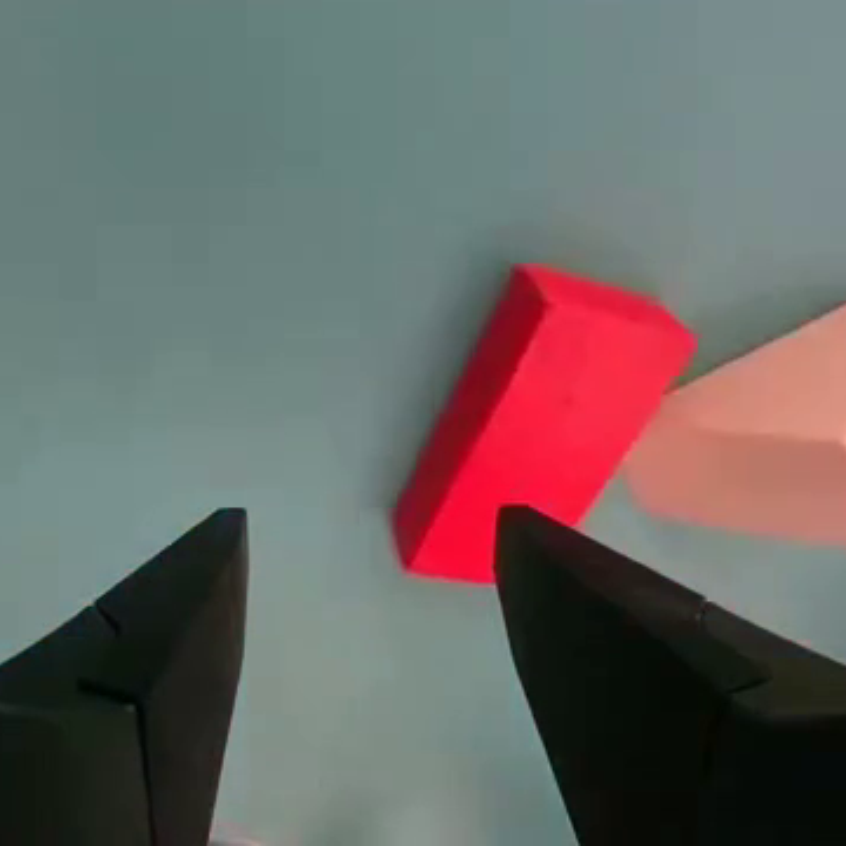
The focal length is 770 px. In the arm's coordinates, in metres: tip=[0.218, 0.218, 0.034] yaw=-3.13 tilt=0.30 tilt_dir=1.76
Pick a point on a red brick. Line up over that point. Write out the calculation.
Red brick: at (541, 419)
Going straight down, the gripper lands at: (357, 365)
Gap right in the picture ≈ 0.031 m
Gap up in the picture ≈ -0.001 m
Picture right, in the arm's axes = (cos(yaw), sin(yaw)) = (cos(-3.13), sin(-3.13)) = (-1.000, -0.012)
Picture up, in the arm's axes = (-sin(yaw), cos(yaw)) = (0.012, -1.000)
Move = gap right × picture right + gap up × picture up = 0.031 × (-1.000, -0.012) + (-0.001) × (0.012, -1.000) = (-0.031, 0.001) m
Goal = tip + move = (0.218, 0.218) + (-0.031, 0.001) = (0.187, 0.219) m
Distance to move = √((-0.031)² + 0.001²) = 0.031 m
Lined up to begin with (within 0.02 m)? 0.031 ≥ 0.02, so no
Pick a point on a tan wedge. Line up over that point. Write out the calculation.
Tan wedge: at (786, 426)
Going straight down, the gripper lands at: (357, 365)
Gap right in the picture ≈ 0.082 m
Gap up in the picture ≈ -0.009 m
Picture right, in the arm's axes = (cos(yaw), sin(yaw)) = (cos(-3.13), sin(-3.13)) = (-1.000, -0.012)
Picture up, in the arm's axes = (-sin(yaw), cos(yaw)) = (0.012, -1.000)
Move = gap right × picture right + gap up × picture up = 0.082 × (-1.000, -0.012) + (-0.009) × (0.012, -1.000) = (-0.082, 0.008) m
Goal = tip + move = (0.218, 0.218) + (-0.082, 0.008) = (0.136, 0.226) m
Distance to move = √((-0.082)² + 0.008²) = 0.082 m
Lined up to begin with (within 0.02 m)? 0.082 ≥ 0.02, so no
